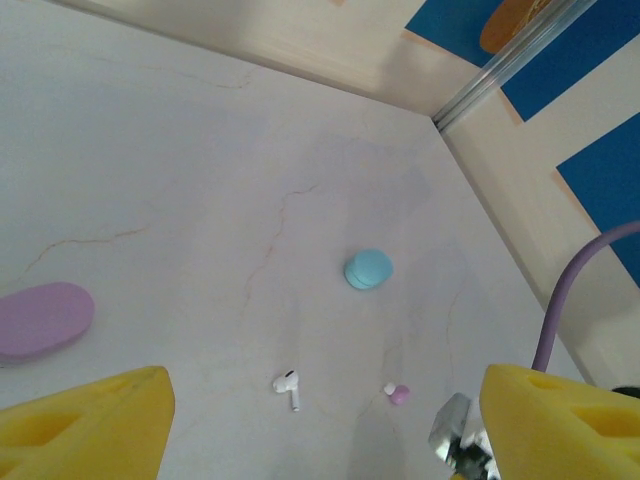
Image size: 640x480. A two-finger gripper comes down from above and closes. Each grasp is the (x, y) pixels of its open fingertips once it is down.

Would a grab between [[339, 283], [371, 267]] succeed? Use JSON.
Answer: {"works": false, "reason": "finger_hits_object"}

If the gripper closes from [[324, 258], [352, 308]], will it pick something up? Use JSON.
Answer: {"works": false, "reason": "misses"}

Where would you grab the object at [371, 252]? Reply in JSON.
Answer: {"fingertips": [[350, 250], [377, 296]]}

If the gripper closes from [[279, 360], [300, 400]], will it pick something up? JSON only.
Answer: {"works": true}

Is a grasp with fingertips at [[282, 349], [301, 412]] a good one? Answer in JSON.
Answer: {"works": true}

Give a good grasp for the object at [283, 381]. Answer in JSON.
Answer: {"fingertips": [[284, 355], [290, 407]]}

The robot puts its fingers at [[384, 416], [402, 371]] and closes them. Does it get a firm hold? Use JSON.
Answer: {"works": true}

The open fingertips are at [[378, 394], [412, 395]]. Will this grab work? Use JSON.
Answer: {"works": true}

